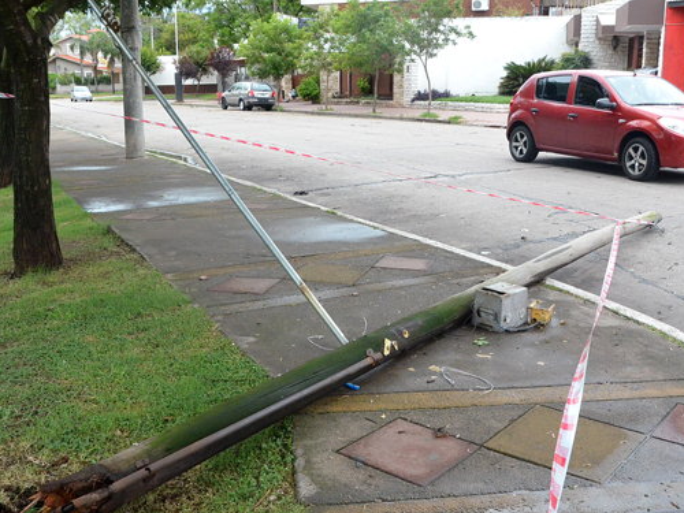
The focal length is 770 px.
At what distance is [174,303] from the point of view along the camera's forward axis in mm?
6121

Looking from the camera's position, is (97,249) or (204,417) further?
(97,249)

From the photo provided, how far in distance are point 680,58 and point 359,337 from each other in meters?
22.9

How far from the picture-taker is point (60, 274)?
7088mm

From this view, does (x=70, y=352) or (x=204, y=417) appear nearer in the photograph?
(x=204, y=417)

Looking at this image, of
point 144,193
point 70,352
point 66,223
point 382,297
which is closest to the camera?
point 70,352

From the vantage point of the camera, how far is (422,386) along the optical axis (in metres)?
4.68

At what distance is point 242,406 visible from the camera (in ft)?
12.4

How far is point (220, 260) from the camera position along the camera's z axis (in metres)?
7.64

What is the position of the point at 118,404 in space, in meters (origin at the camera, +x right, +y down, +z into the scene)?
(-1.26, 0.83, 4.28)

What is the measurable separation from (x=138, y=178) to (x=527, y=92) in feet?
24.0

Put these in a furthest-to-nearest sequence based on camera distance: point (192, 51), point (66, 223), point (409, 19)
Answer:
point (192, 51)
point (409, 19)
point (66, 223)

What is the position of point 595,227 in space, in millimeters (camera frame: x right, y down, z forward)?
(2910, -327, 8885)

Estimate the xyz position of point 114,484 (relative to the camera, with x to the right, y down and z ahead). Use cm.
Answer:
(-94, 95, 315)

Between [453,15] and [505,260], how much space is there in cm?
2632

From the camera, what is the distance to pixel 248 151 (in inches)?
729

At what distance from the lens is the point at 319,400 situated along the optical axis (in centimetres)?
440

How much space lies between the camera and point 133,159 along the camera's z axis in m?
16.8

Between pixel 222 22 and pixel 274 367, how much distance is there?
62067 millimetres

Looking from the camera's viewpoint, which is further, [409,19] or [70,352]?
[409,19]

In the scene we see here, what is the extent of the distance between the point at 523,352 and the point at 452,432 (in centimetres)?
132

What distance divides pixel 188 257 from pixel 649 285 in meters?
4.37

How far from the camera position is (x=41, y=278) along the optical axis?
6.96 meters
